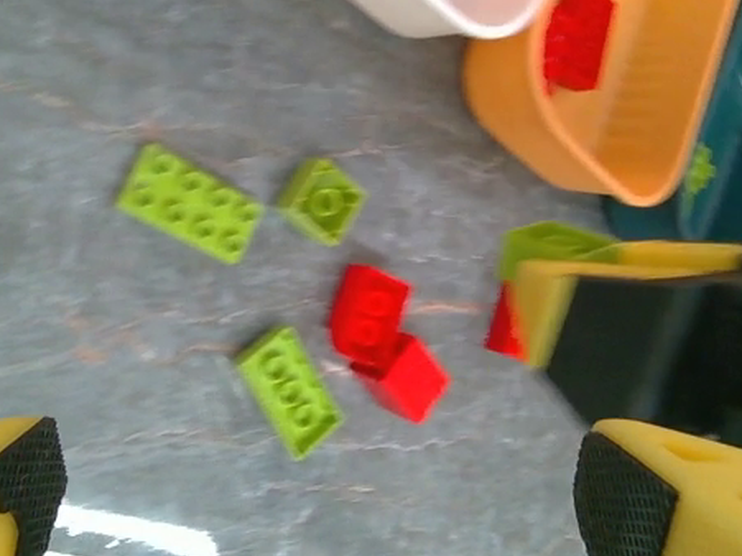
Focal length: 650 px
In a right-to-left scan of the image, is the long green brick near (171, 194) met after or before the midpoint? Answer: after
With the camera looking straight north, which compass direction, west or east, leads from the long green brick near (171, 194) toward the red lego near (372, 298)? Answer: east
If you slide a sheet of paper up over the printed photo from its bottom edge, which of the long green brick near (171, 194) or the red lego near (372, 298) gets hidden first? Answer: the red lego
